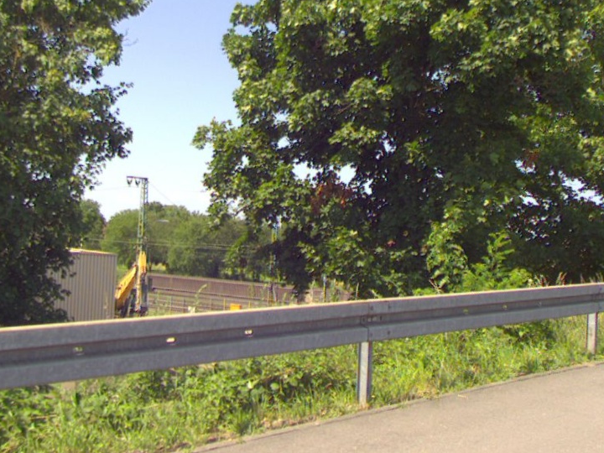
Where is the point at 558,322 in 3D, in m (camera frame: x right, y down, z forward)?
(2.93, 1.07, 10.14)

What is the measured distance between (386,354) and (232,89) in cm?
830

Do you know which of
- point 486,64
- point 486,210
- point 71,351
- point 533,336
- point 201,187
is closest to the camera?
point 533,336

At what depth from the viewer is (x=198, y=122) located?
54.4 ft

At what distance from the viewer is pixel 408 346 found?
320 inches

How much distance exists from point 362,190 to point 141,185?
193 ft

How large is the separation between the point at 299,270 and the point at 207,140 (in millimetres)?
3204

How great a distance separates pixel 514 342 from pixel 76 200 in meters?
4.88

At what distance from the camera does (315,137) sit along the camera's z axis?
1752 cm

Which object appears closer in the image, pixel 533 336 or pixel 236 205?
pixel 533 336

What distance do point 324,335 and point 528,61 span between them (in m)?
11.4

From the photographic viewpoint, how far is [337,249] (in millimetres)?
15951

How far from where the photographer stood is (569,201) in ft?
73.1

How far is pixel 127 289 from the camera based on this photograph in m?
57.0

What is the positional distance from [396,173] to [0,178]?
10391 millimetres

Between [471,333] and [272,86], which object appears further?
[272,86]

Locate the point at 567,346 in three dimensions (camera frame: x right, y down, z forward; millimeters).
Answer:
(2802, 1238, 9367)

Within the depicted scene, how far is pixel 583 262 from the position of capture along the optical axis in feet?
77.4

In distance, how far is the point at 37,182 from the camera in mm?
7977

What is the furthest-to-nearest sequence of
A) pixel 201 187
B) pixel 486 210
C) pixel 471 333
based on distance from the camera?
1. pixel 201 187
2. pixel 486 210
3. pixel 471 333

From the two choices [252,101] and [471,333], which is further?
[252,101]

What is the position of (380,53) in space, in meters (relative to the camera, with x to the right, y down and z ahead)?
(1.43, -3.13, 15.92)

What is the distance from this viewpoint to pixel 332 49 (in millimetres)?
14886
